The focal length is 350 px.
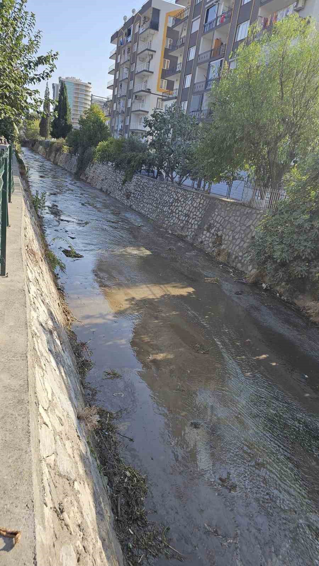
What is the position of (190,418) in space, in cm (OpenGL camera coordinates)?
(47, -210, -539)

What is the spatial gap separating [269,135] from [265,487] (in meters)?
13.9

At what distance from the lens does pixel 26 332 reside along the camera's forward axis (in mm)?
3326

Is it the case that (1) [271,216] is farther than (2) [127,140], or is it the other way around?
(2) [127,140]

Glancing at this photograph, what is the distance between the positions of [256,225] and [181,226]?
20.0 feet

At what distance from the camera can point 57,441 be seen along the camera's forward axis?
2826 millimetres

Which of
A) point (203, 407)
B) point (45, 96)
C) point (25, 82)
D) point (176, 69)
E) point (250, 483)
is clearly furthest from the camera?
point (176, 69)

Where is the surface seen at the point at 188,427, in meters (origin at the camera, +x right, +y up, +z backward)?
(0.44, -2.16, -5.21)

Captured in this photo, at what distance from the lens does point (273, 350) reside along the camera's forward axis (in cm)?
809

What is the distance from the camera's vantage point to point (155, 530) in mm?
3656

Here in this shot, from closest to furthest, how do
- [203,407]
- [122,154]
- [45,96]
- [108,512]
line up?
[108,512] < [203,407] < [45,96] < [122,154]

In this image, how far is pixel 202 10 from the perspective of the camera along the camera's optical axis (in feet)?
111

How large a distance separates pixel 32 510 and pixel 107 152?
35.4 metres

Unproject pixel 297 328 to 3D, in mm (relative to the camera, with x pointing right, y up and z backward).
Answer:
(3776, -1239, -9578)

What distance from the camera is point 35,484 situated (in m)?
1.96

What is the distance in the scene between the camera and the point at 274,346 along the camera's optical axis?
27.2 ft

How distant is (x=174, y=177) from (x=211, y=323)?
1868 centimetres

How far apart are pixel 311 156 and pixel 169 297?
6.63 m

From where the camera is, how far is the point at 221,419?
5.49m

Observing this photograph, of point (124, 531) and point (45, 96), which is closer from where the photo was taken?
point (124, 531)

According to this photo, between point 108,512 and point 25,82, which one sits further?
point 25,82

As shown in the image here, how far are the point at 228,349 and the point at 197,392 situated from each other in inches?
78.1

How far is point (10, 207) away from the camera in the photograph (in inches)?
334
